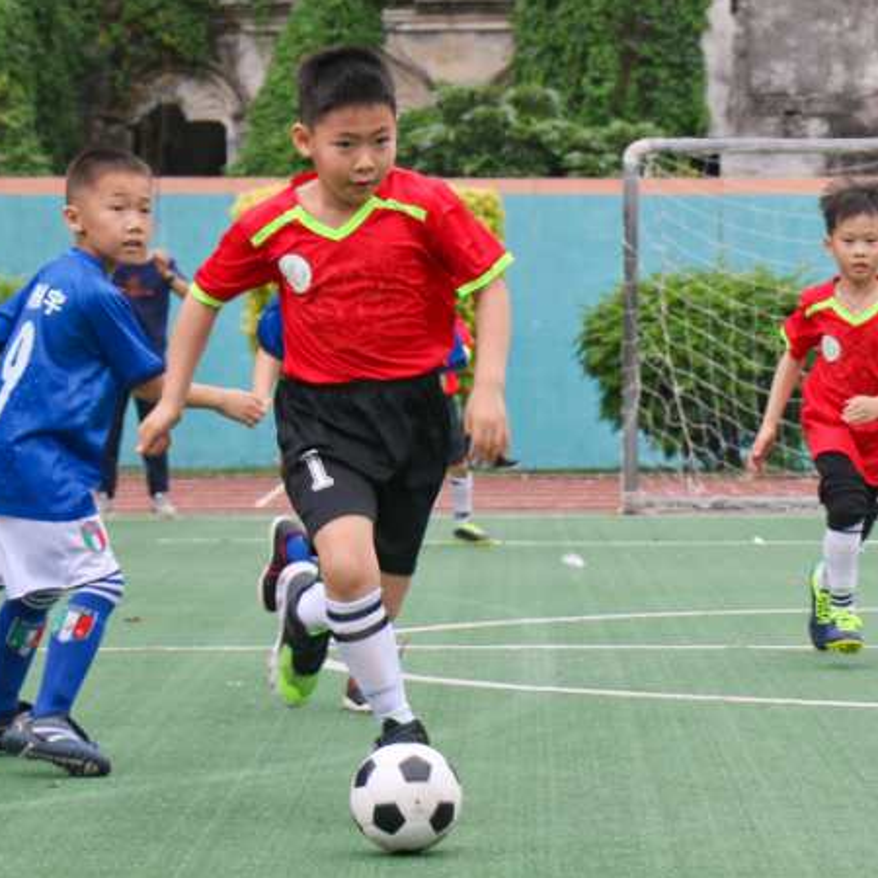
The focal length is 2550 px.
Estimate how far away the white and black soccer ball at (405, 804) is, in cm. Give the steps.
Endpoints: (348, 798), (462, 798)
Physical size ~ 27.0 cm
Apparent size = 462 - 348 = 114 px
Distance from the camera = focal length * physical size / apparent size = 2550 * 27.0 / 114 = 603.9 cm
